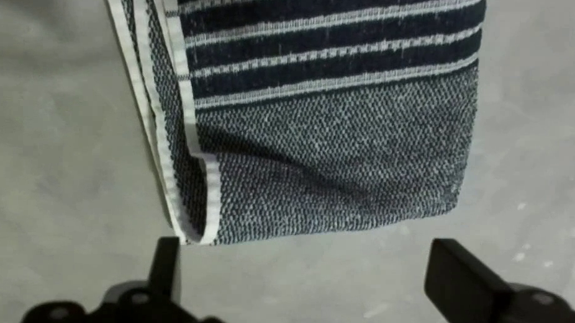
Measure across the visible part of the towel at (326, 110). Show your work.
Real size ≈ 23.1 cm
Endpoints: (139, 110), (475, 110)
Size in the image = 475 - 139 = 336 px
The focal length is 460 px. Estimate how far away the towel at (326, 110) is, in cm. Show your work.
Distance from the camera = focal length × real size / size in the image = 460 × 23.1 / 336 = 31.6 cm
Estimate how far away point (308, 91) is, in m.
0.303
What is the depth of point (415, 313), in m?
0.426
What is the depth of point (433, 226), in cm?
37.6
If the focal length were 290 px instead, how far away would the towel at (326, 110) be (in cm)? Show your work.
Distance from the camera = focal length × real size / size in the image = 290 × 23.1 / 336 = 19.9 cm
